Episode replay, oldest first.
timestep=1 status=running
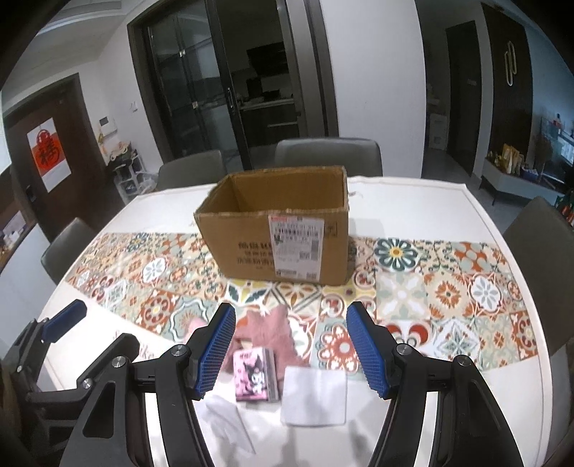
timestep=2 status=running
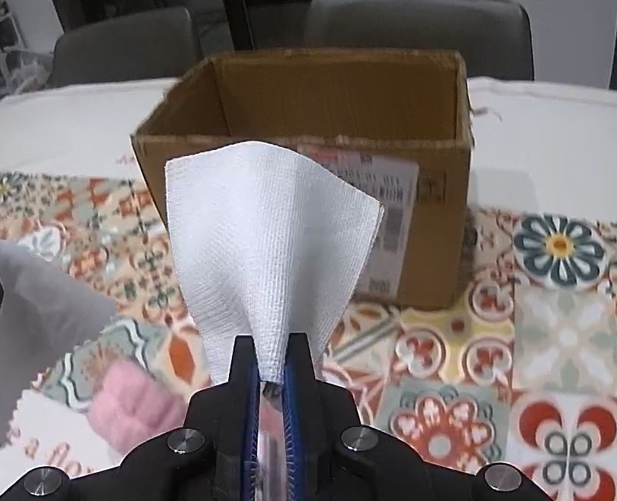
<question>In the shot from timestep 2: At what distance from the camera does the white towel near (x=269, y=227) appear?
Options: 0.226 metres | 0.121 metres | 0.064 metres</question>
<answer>0.121 metres</answer>
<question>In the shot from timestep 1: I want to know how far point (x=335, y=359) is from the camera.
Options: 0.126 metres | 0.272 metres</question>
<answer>0.272 metres</answer>
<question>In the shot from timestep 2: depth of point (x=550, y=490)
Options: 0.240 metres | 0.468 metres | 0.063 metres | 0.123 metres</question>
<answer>0.240 metres</answer>
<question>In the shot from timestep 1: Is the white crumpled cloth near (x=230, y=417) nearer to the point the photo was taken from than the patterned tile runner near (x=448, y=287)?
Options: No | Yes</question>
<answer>Yes</answer>
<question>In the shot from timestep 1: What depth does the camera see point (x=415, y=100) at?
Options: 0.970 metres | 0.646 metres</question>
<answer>0.970 metres</answer>
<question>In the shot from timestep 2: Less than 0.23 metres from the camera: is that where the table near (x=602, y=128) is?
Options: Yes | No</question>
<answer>No</answer>
